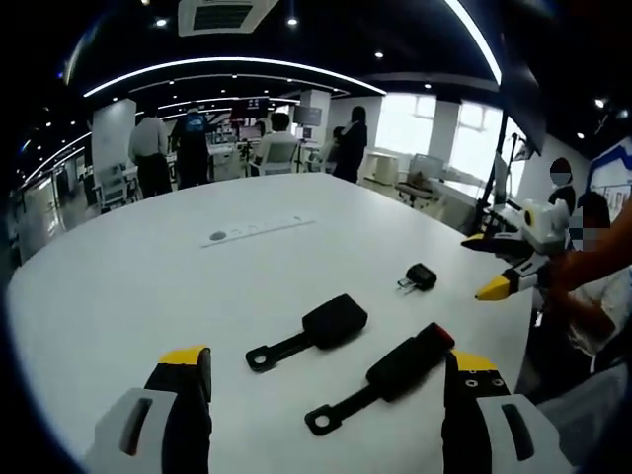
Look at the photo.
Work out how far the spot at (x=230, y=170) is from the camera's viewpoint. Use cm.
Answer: 255.0 centimeters
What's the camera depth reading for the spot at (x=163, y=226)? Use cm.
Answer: 44.4 centimeters
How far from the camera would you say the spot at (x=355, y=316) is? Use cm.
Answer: 25.0 centimeters
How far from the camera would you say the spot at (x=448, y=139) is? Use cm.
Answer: 326.4 centimeters
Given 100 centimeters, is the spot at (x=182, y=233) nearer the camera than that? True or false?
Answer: True
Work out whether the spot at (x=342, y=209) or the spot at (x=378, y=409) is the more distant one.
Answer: The spot at (x=342, y=209)
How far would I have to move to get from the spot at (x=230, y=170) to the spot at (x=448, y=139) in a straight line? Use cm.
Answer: 408.5 centimeters
